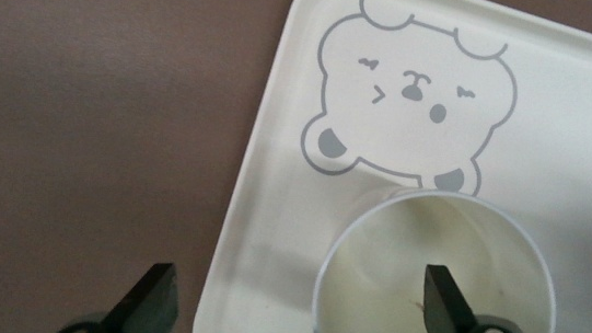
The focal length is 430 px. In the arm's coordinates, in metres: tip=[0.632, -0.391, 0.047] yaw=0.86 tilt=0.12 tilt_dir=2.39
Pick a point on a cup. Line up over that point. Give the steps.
Cup: pixel (411, 266)
Going straight down, the gripper lands at: (306, 254)
Offset right in the image ≈ 0.052 m
Offset up in the image ≈ -0.007 m
Image right, in the arm's axes = (cos(yaw), sin(yaw)) = (cos(0.86), sin(0.86)) = (0.652, 0.758)
Image up, in the arm's axes = (-sin(yaw), cos(yaw)) = (-0.758, 0.652)
Move = offset right * image right + offset up * image up = 0.052 * (0.652, 0.758) + (-0.007) * (-0.758, 0.652) = (0.039, 0.035) m
Target = tip + move = (0.632, -0.391) + (0.039, 0.035) = (0.671, -0.356) m
Distance to move = sqrt(0.039^2 + 0.035^2) = 0.052 m
Lined up to begin with (within 0.02 m)? 0.052 >= 0.02, so no
